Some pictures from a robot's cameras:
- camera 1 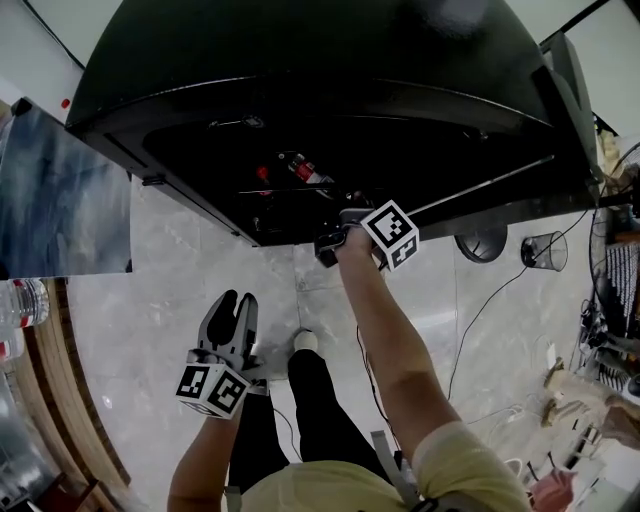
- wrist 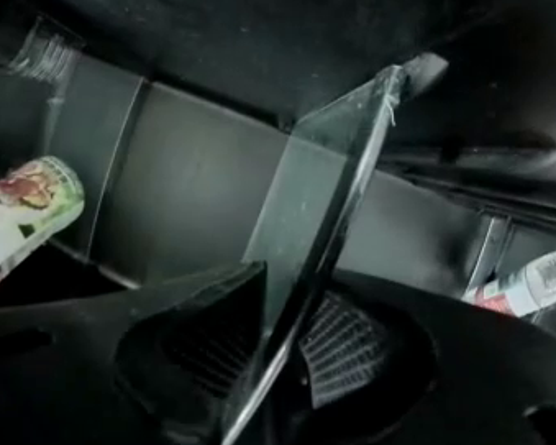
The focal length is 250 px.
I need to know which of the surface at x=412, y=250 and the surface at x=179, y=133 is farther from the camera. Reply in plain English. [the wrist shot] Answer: I think the surface at x=412, y=250.
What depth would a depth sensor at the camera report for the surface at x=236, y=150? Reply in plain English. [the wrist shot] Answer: Somewhere near 11.2in.
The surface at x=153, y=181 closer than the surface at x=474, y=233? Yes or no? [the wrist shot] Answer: Yes
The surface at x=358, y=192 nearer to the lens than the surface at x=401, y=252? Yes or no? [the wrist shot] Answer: Yes
